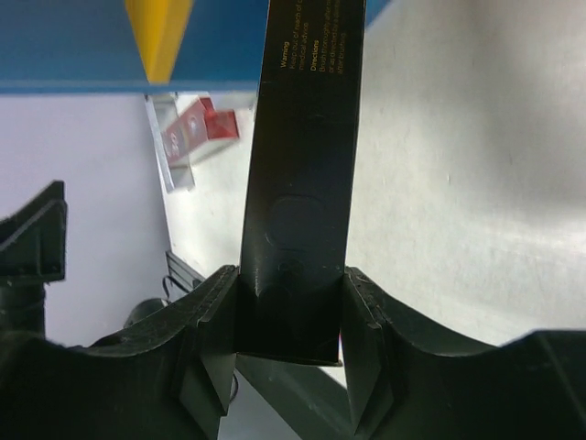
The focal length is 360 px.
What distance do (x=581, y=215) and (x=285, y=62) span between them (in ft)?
0.515

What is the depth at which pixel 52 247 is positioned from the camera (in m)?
0.390

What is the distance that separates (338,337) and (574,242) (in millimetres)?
136

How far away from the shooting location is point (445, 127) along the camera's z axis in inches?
8.67

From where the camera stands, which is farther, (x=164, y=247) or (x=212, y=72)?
(x=164, y=247)

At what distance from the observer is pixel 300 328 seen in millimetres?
127

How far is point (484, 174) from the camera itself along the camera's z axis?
0.675ft

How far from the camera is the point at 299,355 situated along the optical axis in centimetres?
12.6

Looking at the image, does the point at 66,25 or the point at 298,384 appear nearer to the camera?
the point at 66,25

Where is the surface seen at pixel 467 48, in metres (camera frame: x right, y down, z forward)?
(0.099, -0.095, 0.199)

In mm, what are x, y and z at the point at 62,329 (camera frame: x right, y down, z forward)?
(-494, 239, 772)

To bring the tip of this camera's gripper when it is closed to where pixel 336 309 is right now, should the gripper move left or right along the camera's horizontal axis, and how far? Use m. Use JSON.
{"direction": "right", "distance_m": 0.019}

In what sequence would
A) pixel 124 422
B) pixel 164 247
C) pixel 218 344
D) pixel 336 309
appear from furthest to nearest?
pixel 164 247 > pixel 336 309 > pixel 218 344 > pixel 124 422

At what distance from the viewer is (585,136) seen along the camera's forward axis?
0.164 metres

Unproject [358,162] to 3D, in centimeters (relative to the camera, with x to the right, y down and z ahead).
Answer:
(5.4, -4.5, 28.8)

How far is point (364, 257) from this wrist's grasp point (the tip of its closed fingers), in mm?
168

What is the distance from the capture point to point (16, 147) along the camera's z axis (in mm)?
670

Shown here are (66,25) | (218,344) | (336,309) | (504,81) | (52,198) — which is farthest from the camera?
(52,198)

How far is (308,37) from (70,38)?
0.569ft

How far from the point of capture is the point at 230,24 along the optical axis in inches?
11.20

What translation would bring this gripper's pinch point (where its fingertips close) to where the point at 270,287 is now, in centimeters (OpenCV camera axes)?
(-0.4, 0.6, -2.0)

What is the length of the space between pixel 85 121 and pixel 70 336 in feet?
1.526

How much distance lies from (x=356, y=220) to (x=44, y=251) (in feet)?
1.099

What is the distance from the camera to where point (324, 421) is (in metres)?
0.413

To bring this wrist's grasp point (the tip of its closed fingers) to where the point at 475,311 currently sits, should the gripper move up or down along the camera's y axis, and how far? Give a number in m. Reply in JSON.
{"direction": "down", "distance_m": 0.040}

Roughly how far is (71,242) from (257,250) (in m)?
0.768

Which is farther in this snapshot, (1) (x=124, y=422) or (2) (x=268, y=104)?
(2) (x=268, y=104)
